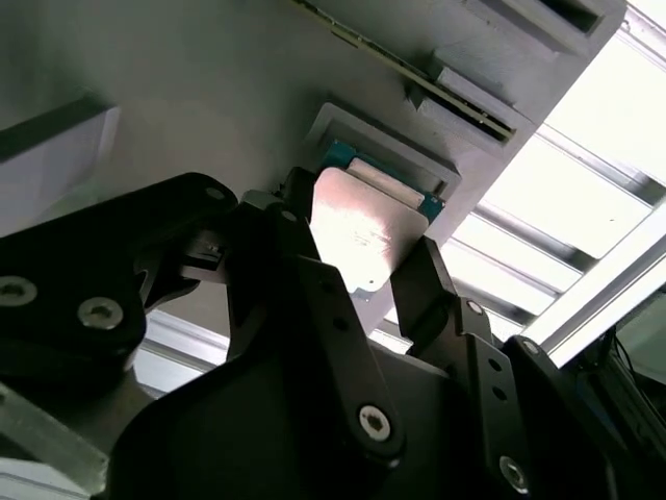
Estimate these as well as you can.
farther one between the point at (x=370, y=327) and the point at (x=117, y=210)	The point at (x=370, y=327)
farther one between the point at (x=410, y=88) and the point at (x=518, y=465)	The point at (x=410, y=88)
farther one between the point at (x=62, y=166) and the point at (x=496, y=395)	The point at (x=62, y=166)
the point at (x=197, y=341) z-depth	9.1 inches
